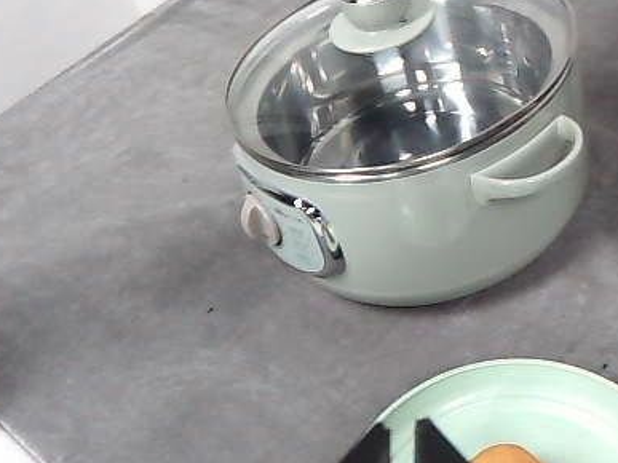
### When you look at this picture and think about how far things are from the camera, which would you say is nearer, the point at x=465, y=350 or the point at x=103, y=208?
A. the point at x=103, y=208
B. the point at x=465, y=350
B

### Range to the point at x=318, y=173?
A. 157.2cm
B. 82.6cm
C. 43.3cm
C

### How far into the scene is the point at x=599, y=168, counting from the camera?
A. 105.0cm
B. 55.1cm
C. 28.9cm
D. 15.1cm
B

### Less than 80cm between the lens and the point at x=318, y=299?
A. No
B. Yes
B

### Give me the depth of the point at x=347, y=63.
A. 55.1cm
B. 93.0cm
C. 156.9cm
A

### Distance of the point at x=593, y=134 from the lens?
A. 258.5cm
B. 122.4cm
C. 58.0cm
C

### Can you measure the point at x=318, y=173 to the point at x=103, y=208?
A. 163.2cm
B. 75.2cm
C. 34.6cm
C

